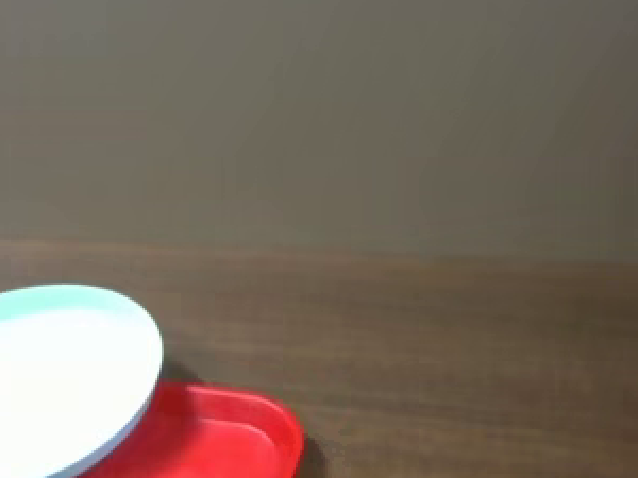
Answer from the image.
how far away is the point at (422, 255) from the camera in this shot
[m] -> 0.623 meters
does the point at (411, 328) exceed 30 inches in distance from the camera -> no
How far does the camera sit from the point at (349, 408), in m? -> 0.418 meters
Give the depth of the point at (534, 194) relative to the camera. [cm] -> 59.0 centimeters
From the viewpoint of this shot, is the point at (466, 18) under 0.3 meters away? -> no
